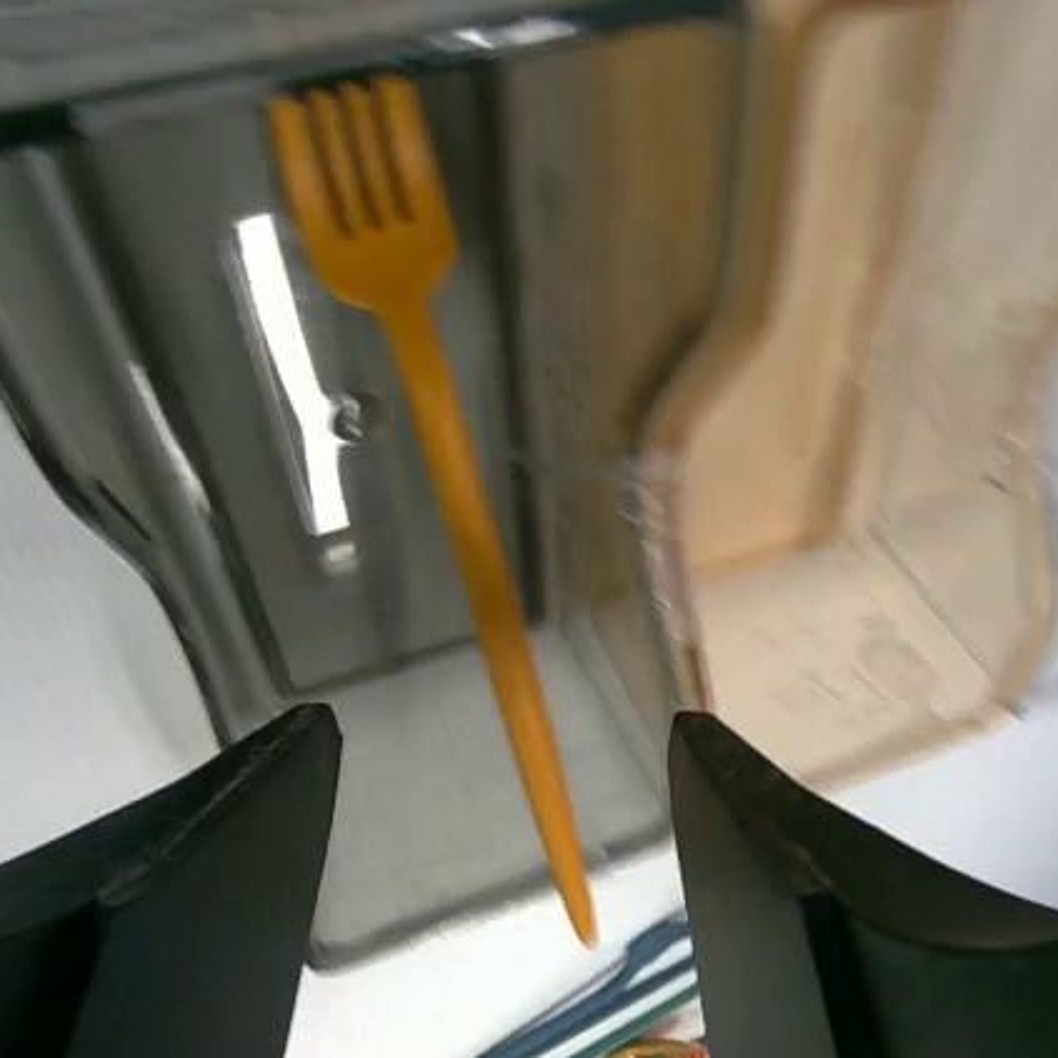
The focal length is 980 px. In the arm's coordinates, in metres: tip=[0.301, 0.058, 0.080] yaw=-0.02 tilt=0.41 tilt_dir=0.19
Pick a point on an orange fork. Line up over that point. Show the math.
Orange fork: at (363, 186)
Spot straight below the gripper: (383, 479)
Error right in the picture ≈ 0.002 m
Error up in the picture ≈ 0.061 m
Picture right, in the arm's axes = (cos(yaw), sin(yaw)) = (cos(-0.02), sin(-0.02)) = (1.000, -0.020)
Picture up, in the arm's axes = (-sin(yaw), cos(yaw)) = (0.020, 1.000)
Move = error right × picture right + error up × picture up = 0.002 × (1.000, -0.020) + 0.061 × (0.020, 1.000) = (0.003, 0.061) m
Target = tip + move = (0.301, 0.058) + (0.003, 0.061) = (0.304, 0.119) m
Distance to move = √(0.003² + 0.061²) = 0.061 m
Already lined up (within 0.02 m)? 0.061 ≥ 0.02, so no
